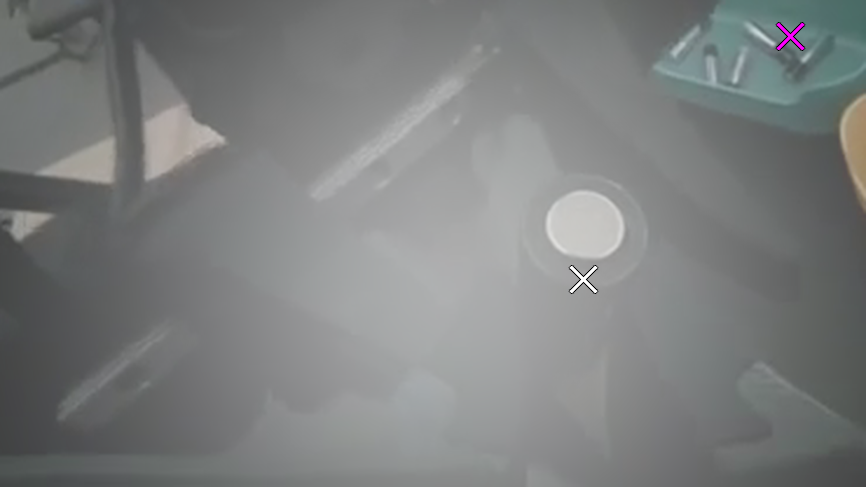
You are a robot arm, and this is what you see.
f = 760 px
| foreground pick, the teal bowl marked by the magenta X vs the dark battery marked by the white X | the dark battery |
